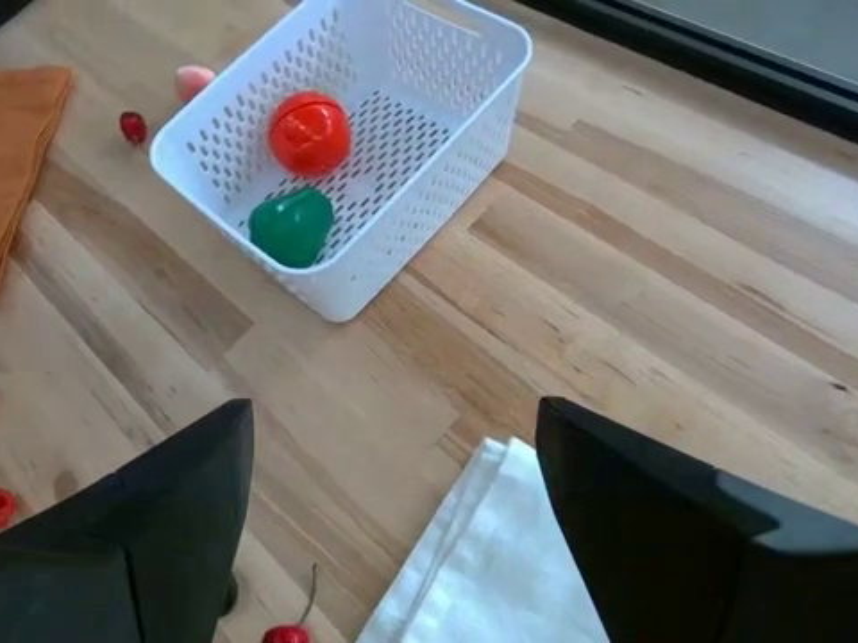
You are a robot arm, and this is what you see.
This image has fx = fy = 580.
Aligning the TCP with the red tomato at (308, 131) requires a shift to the left.
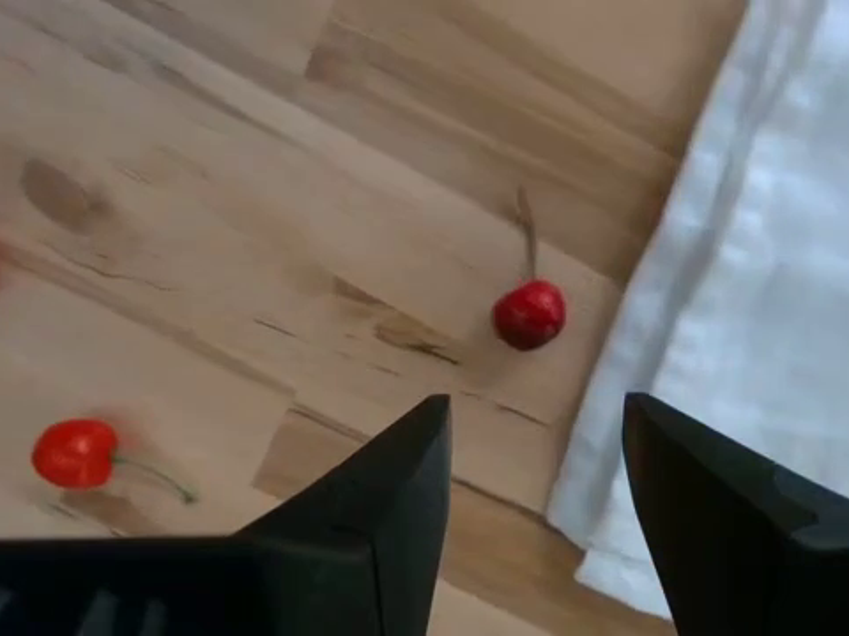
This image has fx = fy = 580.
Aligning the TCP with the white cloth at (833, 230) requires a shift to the right.
